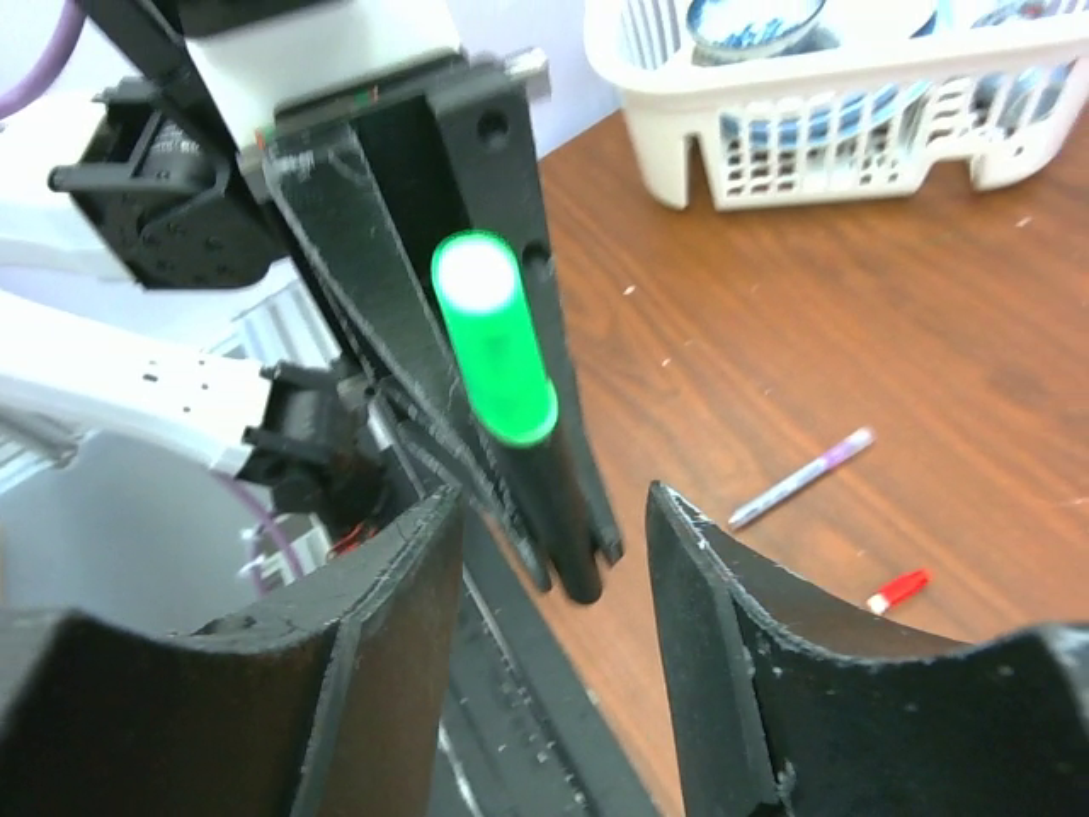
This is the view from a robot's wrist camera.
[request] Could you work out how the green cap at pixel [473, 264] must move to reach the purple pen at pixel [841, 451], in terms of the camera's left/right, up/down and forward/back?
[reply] Right: 21.6 centimetres, down: 5.1 centimetres, forward: 35.2 centimetres.
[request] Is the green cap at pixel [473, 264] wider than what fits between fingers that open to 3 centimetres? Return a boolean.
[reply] False
